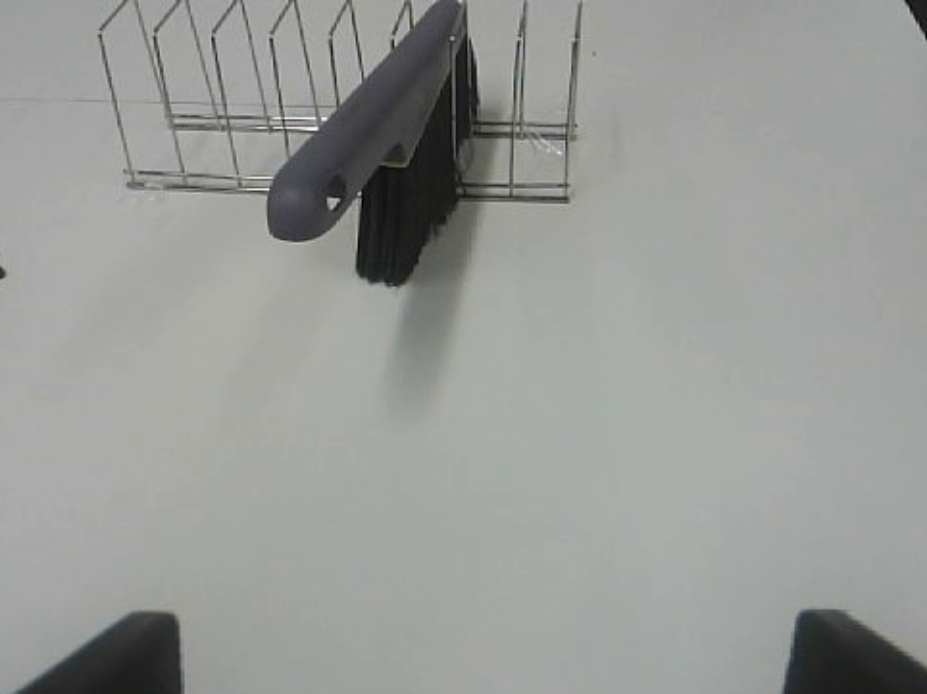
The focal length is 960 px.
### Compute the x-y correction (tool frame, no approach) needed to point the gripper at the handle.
left: 4.5 cm, up: 4.1 cm

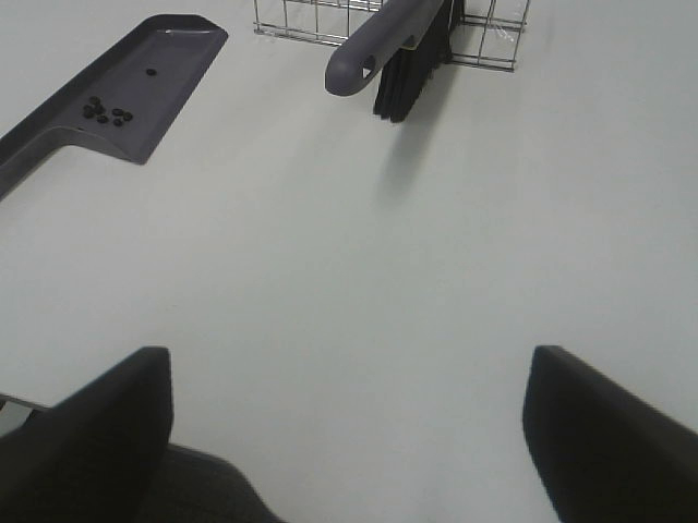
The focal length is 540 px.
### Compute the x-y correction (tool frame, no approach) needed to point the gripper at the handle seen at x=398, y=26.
right: 4.5 cm, up: 7.7 cm

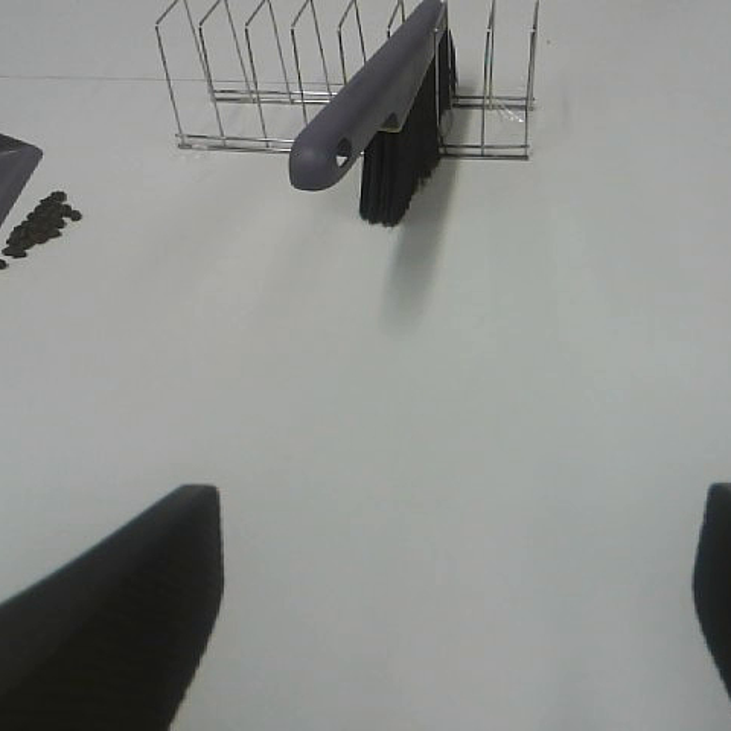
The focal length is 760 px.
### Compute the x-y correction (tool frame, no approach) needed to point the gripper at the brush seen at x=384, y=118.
left: 4.0 cm, up: 3.0 cm

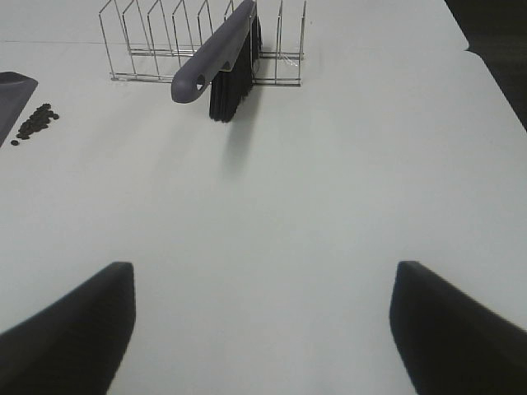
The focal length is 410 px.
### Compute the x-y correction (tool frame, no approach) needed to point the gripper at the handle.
left: 4.5 cm, up: 4.1 cm

